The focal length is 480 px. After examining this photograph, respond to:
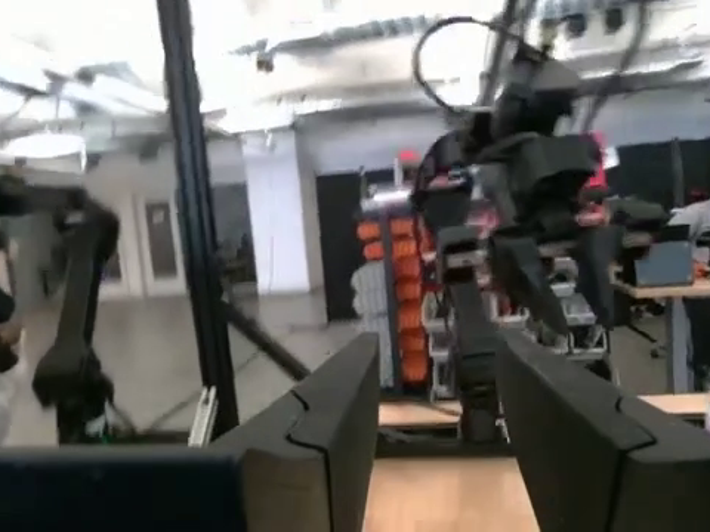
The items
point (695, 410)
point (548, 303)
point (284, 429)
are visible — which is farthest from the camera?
point (695, 410)

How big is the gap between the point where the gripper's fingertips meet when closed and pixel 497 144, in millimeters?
344

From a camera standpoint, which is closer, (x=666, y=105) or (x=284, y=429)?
(x=284, y=429)

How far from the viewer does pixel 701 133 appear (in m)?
4.224

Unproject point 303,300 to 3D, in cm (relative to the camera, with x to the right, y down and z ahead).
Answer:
(-49.3, 34.4, 476.2)

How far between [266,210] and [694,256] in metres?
3.742

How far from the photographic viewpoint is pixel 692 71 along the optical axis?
4144 millimetres

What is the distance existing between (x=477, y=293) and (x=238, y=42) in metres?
3.720

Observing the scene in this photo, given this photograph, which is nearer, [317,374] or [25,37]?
[317,374]

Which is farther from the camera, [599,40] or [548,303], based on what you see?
[599,40]

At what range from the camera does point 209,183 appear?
26.26 inches

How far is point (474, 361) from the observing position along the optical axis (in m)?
0.592

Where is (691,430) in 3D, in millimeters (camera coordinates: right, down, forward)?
(44, 22, 59)

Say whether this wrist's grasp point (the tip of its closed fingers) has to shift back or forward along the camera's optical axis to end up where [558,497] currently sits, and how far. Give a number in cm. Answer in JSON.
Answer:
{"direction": "back", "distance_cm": 3.5}

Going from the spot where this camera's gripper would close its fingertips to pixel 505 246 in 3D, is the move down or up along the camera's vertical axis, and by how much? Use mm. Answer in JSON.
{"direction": "up", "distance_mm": 34}

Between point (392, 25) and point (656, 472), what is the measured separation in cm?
400.1

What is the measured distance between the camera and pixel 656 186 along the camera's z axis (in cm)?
426.0

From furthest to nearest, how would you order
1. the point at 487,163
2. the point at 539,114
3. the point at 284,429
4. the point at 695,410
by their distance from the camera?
the point at 695,410
the point at 487,163
the point at 539,114
the point at 284,429

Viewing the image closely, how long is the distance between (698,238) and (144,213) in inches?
170.83

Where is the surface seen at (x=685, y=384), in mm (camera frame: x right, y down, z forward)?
(1628, 588, 2211)

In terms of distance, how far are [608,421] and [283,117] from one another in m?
4.879

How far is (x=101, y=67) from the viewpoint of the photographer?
398.0 centimetres

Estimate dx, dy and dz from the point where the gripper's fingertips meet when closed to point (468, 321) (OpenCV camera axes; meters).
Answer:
(0.130, 0.054, 0.510)

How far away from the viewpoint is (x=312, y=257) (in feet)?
15.760

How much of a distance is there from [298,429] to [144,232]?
4920 mm

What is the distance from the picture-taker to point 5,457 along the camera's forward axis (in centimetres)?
3.7

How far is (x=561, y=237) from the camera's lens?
0.360m
